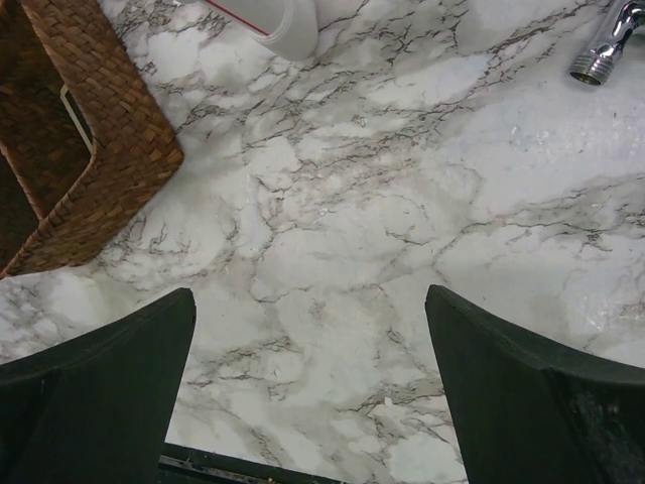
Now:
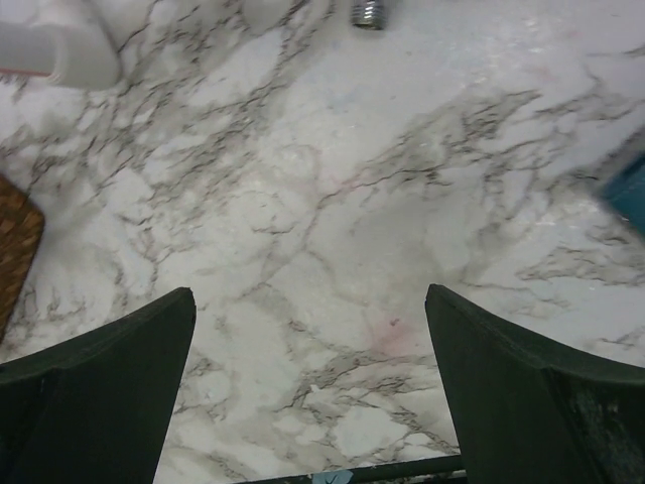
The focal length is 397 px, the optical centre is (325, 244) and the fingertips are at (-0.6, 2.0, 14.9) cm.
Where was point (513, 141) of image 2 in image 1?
out of view
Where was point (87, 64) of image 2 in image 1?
[297, 33]
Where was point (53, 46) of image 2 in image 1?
[284, 11]
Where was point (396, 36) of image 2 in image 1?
[607, 95]
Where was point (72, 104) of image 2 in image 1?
[253, 65]
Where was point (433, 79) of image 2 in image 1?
[630, 145]
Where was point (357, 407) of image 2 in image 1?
[424, 434]
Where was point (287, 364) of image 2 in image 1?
[369, 369]
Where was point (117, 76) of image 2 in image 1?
[311, 52]
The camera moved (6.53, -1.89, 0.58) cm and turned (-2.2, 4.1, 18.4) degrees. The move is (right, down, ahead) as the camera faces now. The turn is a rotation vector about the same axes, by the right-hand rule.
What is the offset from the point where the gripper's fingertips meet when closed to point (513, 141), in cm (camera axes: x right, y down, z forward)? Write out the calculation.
In image 1: out of view, so can't triangulate
Depth by eye ≈ 21.1 cm
Right of the camera = (x - centre x) * depth / focal length = (513 - 325) * 21.1 / 397 = 10.0 cm
Down from the camera = (y - centre y) * depth / focal length = (141 - 244) * 21.1 / 397 = -5.5 cm
Offset = (right, down, depth) - fingertips = (10.0, -5.5, 21.1) - (-0.6, 2.0, 14.9) = (10.6, -7.5, 6.2) cm
Between the fingers? no
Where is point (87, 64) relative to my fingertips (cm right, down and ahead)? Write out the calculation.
In image 1: (297, 33)
Lens distortion: small
With the camera's turn undone = (297, 33) rotated by (2.2, -4.1, -18.4) degrees = (198, 35)
Disparity in x = 198 - 87 = 111 px
Pixels from centre = 198 - 325 = -127 px
Depth = (focal length * move right - pixels from centre * move ahead) / disparity = (397 * 6.53 - (-127) * 0.58) / 111 = (2592.41 - (-73.66)) / 111 = 2666.07 / 111 = 24.0 cm
Right of the camera ≈ -14.6 cm
Down from the camera ≈ -11.0 cm
Offset = (right, down, depth) - fingertips = (-14.6, -11.0, 24.0) - (-0.6, 2.0, 14.9) = (-14.0, -13.0, 9.1) cm
Between the fingers? no
